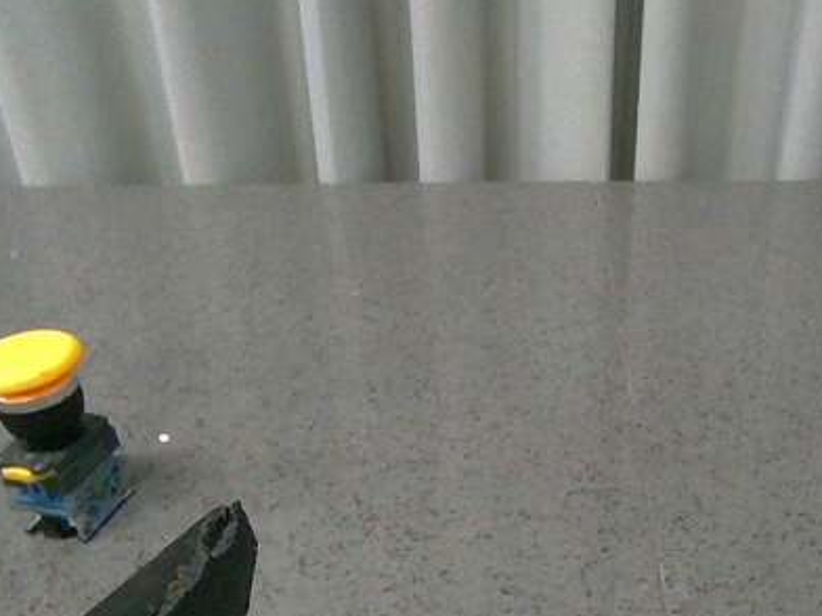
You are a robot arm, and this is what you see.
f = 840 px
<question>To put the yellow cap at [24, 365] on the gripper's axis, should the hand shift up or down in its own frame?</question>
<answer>down</answer>
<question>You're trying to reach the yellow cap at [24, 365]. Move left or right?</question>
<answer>left</answer>
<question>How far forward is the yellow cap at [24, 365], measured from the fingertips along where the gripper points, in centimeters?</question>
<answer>17.4 cm</answer>
